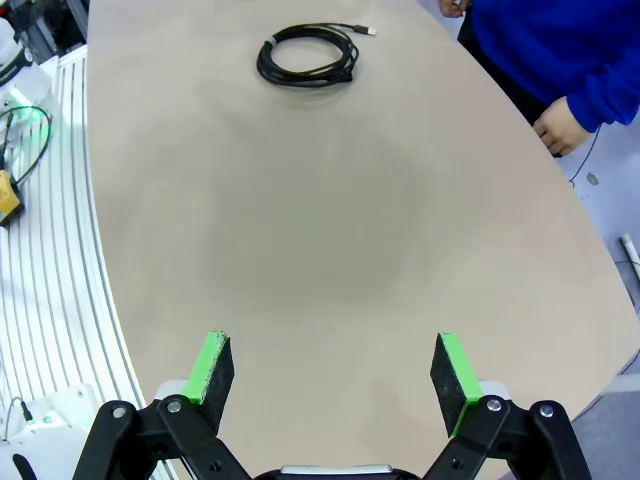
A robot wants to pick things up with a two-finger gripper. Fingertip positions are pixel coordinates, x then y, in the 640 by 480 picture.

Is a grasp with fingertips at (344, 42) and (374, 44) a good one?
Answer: No

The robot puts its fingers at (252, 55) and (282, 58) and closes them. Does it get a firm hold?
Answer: Yes

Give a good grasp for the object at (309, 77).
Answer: [[333, 53], [364, 55]]

